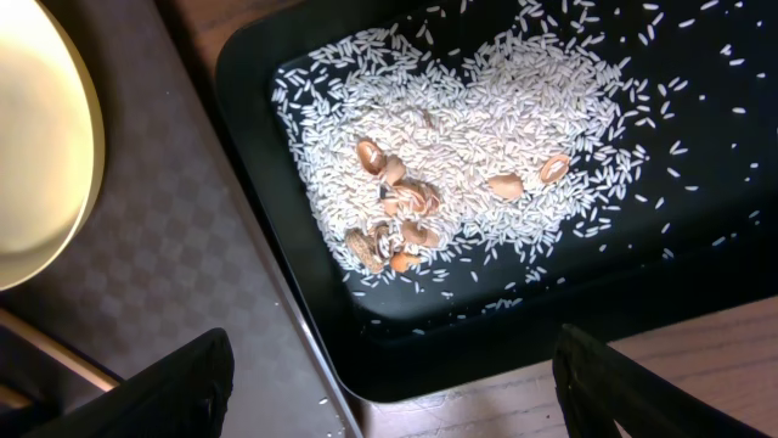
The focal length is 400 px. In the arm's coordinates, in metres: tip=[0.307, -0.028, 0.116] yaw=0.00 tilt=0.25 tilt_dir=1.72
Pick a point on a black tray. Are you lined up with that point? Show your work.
Black tray: at (630, 291)
Spot straight below the gripper: (394, 241)
Offset right in the image ≈ 0.126 m
Offset up in the image ≈ -0.025 m
Image right, in the arm's axes = (cos(yaw), sin(yaw)) = (cos(0.00), sin(0.00)) = (1.000, 0.000)
Image up, in the arm's axes = (-sin(yaw), cos(yaw)) = (0.000, 1.000)
Move = offset right × image right + offset up × image up = 0.126 × (1.000, 0.000) + (-0.025) × (0.000, 1.000) = (0.126, -0.025) m
Goal = tip + move = (0.307, -0.028) + (0.126, -0.025) = (0.433, -0.053) m
Distance to move = √(0.126² + (-0.025)²) = 0.128 m
Lined up (within 0.02 m)? 0.128 ≥ 0.02, so no
